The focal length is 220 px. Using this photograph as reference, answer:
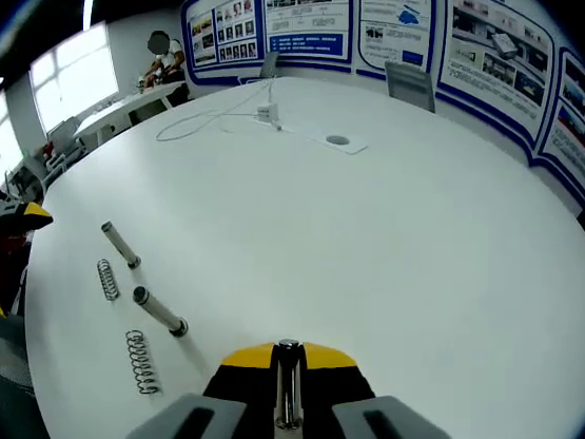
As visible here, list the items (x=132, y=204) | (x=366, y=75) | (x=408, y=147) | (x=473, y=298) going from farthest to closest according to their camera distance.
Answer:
1. (x=366, y=75)
2. (x=408, y=147)
3. (x=132, y=204)
4. (x=473, y=298)

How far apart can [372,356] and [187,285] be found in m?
0.161

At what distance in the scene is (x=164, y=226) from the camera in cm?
22.5

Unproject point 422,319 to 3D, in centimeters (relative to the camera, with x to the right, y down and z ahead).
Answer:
(10.7, 7.8, 14.5)

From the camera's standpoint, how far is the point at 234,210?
0.239 meters

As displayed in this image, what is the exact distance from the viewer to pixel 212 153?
346 millimetres

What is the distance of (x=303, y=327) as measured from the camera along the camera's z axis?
0.147 metres

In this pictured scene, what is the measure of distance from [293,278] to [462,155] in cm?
48.1

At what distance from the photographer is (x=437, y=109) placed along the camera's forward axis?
1.447 meters

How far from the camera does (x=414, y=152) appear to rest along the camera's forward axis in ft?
1.175

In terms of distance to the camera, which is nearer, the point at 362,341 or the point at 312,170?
the point at 362,341

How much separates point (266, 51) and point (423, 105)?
2.184m

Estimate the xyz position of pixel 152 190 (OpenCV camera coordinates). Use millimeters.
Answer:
(-206, -47, 280)

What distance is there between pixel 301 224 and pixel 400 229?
0.344 feet

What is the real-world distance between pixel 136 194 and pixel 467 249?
1.477 feet

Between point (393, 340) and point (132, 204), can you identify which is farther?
point (132, 204)

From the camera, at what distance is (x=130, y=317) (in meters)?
0.145

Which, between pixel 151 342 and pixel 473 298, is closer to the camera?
pixel 151 342

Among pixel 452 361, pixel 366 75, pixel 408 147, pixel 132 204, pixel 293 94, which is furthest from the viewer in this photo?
pixel 366 75

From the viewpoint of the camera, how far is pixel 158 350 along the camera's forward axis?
12.7 cm

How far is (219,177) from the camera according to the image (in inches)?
11.38

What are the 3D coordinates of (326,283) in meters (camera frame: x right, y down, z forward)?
(0.028, 0.052, 0.174)

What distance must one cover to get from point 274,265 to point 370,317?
0.091 m
